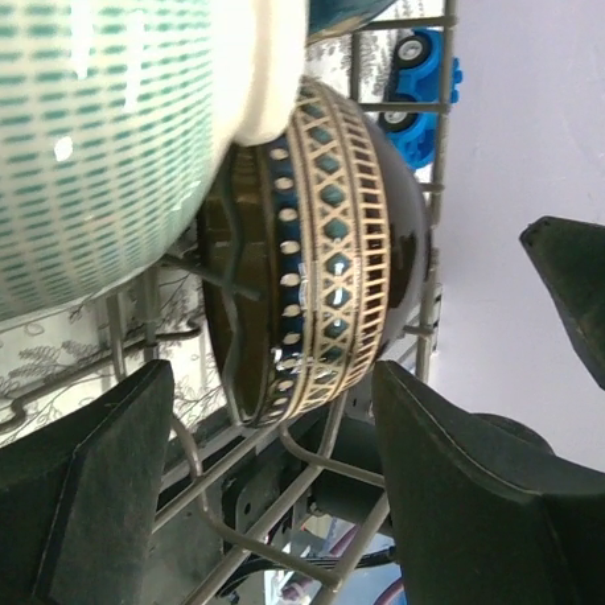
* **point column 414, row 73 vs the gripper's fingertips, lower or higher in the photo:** higher
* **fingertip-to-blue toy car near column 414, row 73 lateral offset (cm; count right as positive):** +9
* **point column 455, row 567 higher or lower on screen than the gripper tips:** lower
